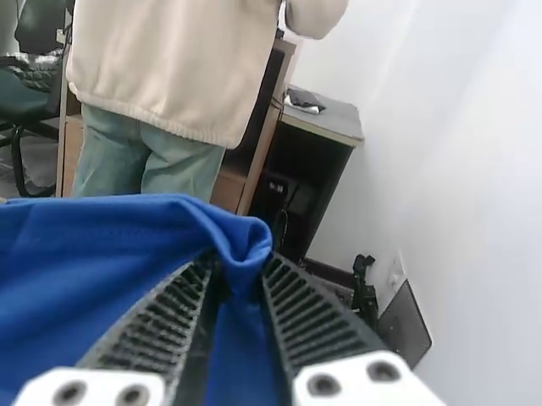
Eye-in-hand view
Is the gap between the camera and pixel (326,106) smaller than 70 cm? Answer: Nope.
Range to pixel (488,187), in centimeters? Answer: It's roughly 107.1 cm from the lens.
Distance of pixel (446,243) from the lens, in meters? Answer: Roughly 1.205 m from the viewpoint.
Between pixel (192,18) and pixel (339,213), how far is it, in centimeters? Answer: I get 118.7 cm.
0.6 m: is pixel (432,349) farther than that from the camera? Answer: Yep.
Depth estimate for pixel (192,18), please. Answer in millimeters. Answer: About 695 mm.
